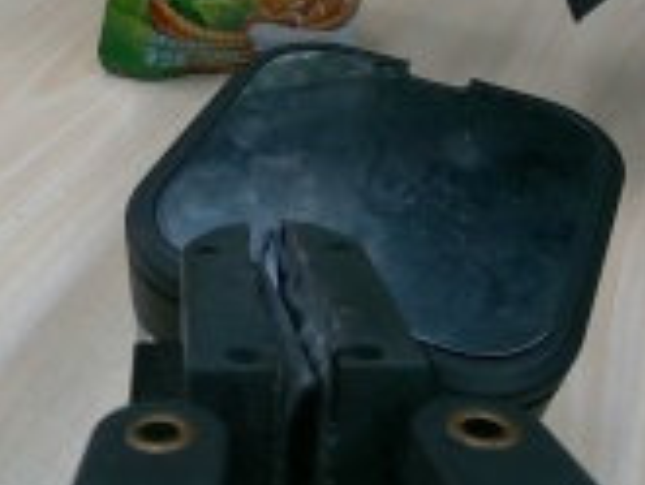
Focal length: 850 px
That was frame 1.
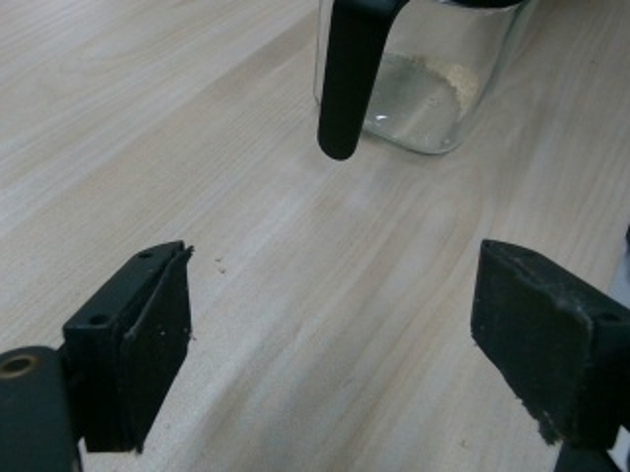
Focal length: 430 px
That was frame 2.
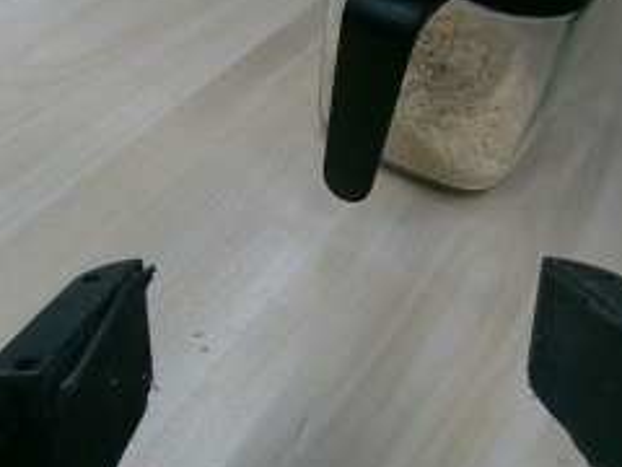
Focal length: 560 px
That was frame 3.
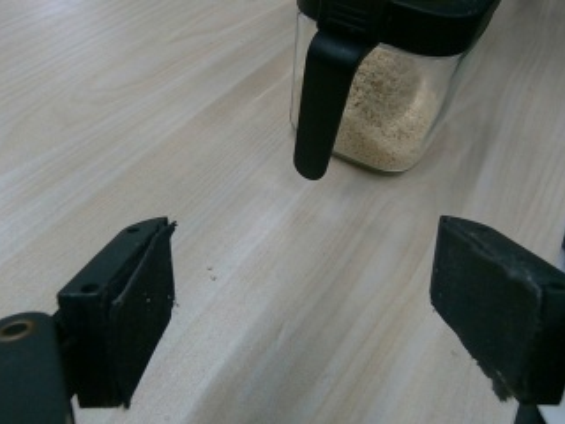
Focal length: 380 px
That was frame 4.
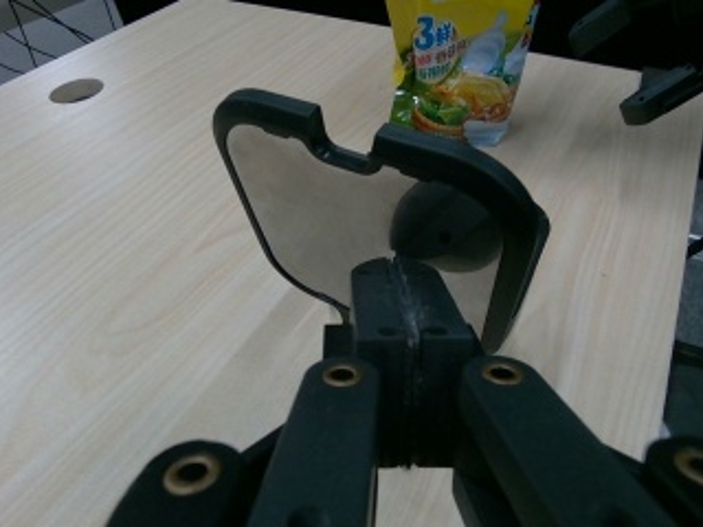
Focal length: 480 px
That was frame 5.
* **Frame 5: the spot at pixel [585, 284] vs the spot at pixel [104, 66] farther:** the spot at pixel [104, 66]
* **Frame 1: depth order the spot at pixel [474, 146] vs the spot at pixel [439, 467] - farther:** the spot at pixel [474, 146]
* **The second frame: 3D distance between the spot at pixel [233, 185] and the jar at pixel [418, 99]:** 3.2 inches
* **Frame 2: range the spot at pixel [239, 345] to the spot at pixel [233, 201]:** 2.3 inches
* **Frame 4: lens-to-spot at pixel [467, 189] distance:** 7.6 inches
